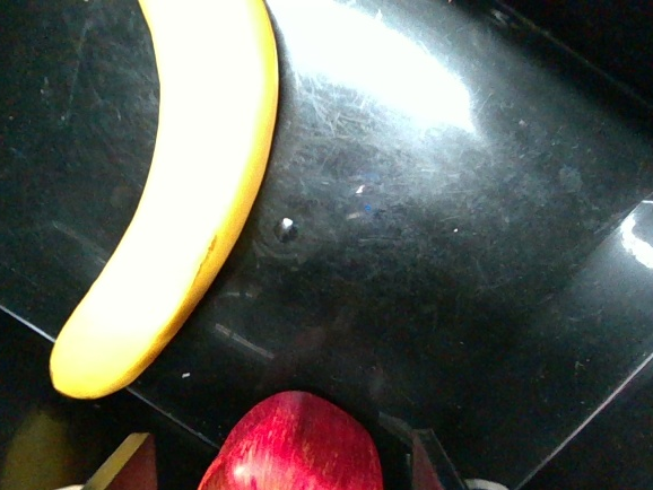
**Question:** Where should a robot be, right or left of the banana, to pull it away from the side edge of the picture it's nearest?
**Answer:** Right.

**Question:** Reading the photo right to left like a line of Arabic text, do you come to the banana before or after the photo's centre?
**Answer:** After.

